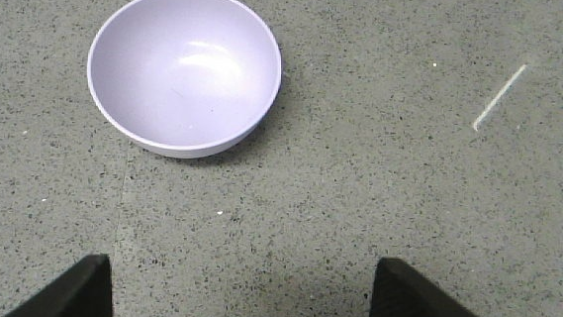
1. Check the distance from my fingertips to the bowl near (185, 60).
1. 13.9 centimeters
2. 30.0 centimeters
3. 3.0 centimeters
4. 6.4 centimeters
2
